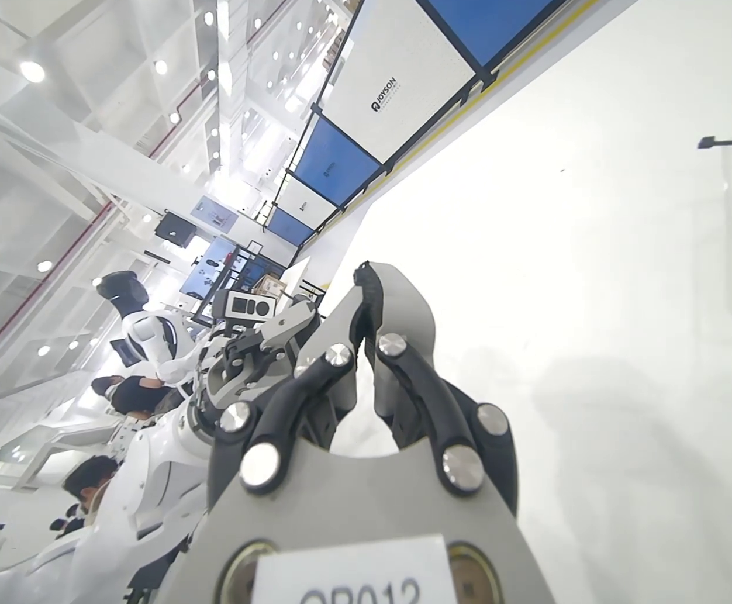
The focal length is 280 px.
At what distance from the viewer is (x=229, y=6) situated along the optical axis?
12.574 feet

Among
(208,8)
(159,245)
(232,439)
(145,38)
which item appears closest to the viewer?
(232,439)

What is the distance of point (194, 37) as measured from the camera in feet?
12.84

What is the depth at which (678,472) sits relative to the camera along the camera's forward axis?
0.12 m

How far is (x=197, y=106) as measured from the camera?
15.123ft

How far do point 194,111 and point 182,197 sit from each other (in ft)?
6.92

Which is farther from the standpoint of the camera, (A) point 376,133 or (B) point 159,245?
(B) point 159,245

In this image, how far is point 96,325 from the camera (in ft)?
16.16

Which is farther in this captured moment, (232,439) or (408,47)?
(408,47)

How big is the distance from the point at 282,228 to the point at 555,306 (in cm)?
507.2

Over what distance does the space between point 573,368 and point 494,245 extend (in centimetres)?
14.9

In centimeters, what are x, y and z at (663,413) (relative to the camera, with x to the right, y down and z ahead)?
(14.6, 5.4, 12.8)

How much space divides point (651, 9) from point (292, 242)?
5.17 m

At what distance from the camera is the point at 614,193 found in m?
0.19

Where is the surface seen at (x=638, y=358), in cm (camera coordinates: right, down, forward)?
(15.1, 3.1, 14.4)

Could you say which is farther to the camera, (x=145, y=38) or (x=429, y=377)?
(x=145, y=38)

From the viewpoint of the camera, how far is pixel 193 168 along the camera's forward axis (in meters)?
5.07

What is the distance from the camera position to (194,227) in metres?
4.03

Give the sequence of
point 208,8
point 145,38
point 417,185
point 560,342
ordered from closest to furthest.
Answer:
1. point 560,342
2. point 417,185
3. point 145,38
4. point 208,8

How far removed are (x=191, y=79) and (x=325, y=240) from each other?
3.73 meters

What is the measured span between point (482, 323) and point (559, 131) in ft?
0.75

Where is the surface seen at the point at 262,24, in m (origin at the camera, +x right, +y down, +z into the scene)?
(-1.840, -4.998, 4.448)

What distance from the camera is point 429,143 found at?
7.630 ft
